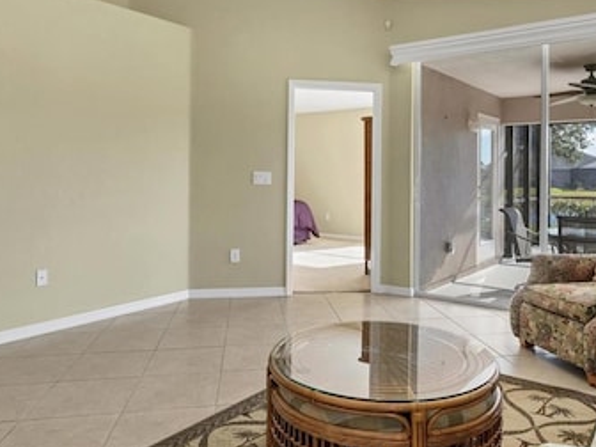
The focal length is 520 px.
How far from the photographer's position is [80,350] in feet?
12.2

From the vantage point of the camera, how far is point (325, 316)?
14.8ft

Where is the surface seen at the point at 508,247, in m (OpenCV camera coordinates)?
(2.36, 0.26, 5.73)

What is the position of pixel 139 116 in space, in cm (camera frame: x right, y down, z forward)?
(-137, -95, 458)

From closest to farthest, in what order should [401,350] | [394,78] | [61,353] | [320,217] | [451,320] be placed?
1. [401,350]
2. [61,353]
3. [451,320]
4. [394,78]
5. [320,217]

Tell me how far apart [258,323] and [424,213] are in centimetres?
213

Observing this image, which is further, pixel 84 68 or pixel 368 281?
pixel 368 281

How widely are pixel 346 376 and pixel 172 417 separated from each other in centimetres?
108

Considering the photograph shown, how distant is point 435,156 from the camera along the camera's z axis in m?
5.38

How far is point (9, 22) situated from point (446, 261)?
4.54 metres

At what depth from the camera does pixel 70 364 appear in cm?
345

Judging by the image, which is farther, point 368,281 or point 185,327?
point 368,281

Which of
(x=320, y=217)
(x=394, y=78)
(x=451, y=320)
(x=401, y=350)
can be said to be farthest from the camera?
(x=320, y=217)

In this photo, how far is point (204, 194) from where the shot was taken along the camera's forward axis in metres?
5.04

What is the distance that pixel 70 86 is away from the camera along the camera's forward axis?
4.13m

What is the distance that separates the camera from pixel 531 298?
343cm

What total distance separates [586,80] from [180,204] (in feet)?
12.8

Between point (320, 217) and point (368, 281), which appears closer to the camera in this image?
point (368, 281)

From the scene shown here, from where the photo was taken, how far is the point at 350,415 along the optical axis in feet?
6.11

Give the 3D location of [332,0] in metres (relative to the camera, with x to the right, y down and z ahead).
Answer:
(0.35, -2.23, 5.04)

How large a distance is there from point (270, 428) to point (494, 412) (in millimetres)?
874

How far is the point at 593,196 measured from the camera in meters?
4.58

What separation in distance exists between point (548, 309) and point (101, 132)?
363 centimetres
